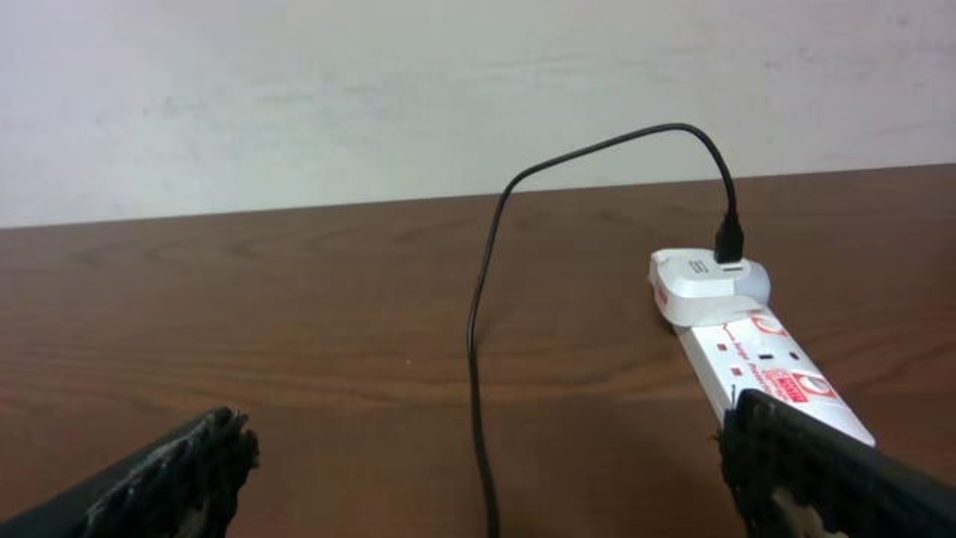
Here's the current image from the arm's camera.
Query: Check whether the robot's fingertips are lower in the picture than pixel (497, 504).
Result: No.
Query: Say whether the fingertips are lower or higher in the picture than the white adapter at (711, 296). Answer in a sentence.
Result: In the picture, the fingertips appear lower than the white adapter at (711, 296).
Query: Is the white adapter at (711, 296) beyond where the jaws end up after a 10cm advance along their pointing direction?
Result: Yes
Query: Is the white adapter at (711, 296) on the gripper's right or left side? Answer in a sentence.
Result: The white adapter at (711, 296) lies to the gripper's right.
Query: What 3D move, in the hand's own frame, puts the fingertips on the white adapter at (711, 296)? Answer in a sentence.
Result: In the end effector's own frame, reaching the white adapter at (711, 296) takes a move of 15.3cm to the right, 7.6cm down and 20.6cm forward.
